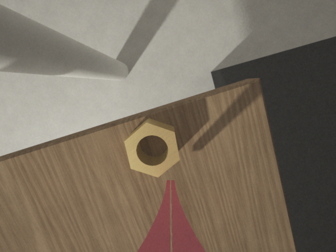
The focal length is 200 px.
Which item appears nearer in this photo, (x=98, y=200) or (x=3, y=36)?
(x=98, y=200)

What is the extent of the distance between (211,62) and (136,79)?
1.249 ft

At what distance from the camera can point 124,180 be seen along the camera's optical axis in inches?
7.11

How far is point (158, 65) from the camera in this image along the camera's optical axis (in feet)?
3.307

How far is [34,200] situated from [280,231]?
0.230m

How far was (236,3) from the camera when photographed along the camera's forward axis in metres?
0.952

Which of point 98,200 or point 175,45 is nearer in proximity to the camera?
point 98,200

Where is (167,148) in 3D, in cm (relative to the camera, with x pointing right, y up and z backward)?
(-0.1, -1.9, -17.4)

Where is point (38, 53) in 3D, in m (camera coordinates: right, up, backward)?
(-0.199, 0.111, -0.313)

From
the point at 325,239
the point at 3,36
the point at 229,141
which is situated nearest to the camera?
the point at 229,141

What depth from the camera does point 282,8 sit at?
95.7 centimetres

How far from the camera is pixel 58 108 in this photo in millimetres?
1050

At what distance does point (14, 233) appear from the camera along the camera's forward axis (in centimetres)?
19.1

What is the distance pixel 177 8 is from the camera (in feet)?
3.137

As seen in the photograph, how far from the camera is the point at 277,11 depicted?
96.0cm

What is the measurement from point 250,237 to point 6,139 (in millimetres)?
1294

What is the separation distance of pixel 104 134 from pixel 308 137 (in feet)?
1.256

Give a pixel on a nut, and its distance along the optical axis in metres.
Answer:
(148, 161), 0.164 metres
